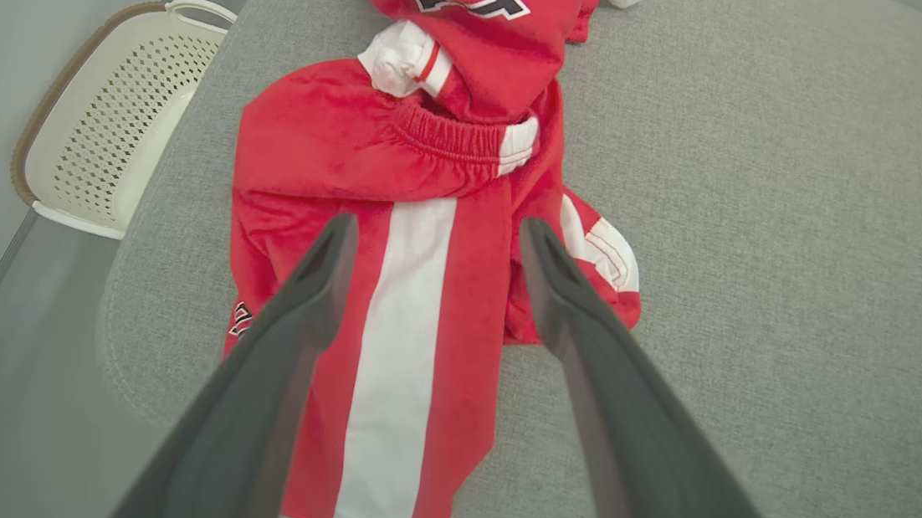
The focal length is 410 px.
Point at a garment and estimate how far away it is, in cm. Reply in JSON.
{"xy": [426, 171], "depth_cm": 18.6}
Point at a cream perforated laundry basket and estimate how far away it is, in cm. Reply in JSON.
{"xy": [117, 137], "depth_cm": 53.1}
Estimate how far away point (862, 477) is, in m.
0.214
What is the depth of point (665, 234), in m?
0.239
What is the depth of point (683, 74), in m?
0.276
